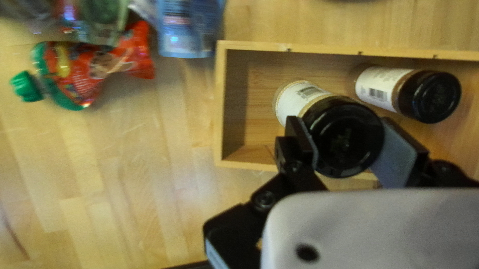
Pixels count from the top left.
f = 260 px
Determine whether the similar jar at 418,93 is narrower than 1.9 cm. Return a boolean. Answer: false
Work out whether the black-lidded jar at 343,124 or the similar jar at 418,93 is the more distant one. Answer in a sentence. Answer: When the black-lidded jar at 343,124 and the similar jar at 418,93 are compared by camera distance, the farther is the similar jar.
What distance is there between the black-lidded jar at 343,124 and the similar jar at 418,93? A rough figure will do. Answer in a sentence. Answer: The vector from the black-lidded jar at 343,124 to the similar jar at 418,93 has a length of 13 cm.
